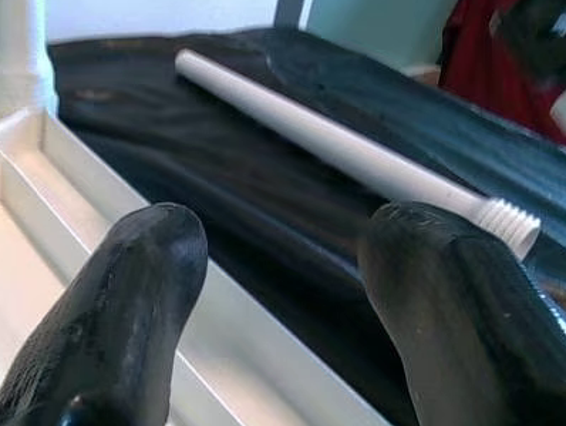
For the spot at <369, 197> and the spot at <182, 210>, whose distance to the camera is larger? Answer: the spot at <369, 197>
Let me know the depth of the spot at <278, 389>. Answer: about 267 mm
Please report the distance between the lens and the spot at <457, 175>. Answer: about 593 mm
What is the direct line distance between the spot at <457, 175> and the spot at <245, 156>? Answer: about 226 mm
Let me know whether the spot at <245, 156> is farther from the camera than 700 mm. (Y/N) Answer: N
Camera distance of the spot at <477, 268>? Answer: about 70 mm
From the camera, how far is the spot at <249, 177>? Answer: about 470 mm
